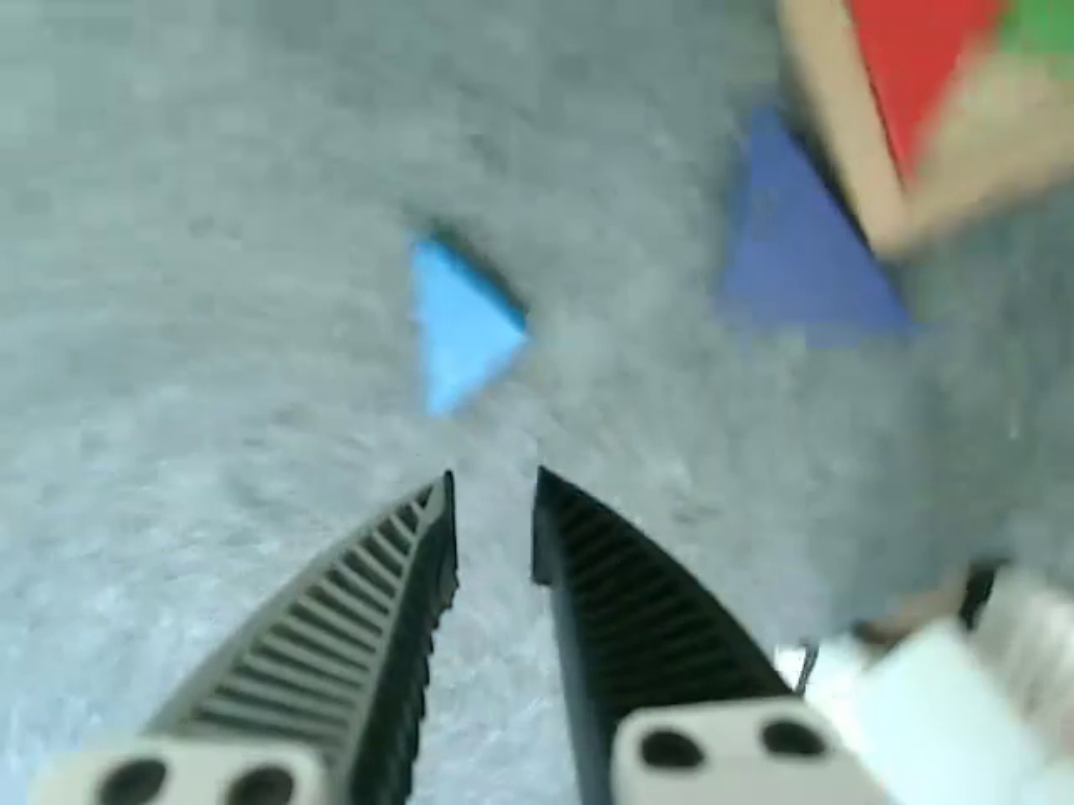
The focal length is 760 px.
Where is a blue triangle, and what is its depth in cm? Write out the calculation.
Position in the image: (472, 326)
Edge pixels: (422, 328), (522, 319)
Size in pixels = sqrt((522 - 422)^2 + (328 - 319)^2) = 100 px
Real size: about 2.2 cm
Depth = focal length * real size / size in pixels = 760 * 2.2 / 100 = 16.7 cm
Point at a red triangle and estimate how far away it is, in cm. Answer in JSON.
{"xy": [915, 41], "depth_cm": 14.8}
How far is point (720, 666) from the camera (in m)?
0.085
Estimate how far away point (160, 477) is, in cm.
18.9
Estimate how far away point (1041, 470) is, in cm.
21.6
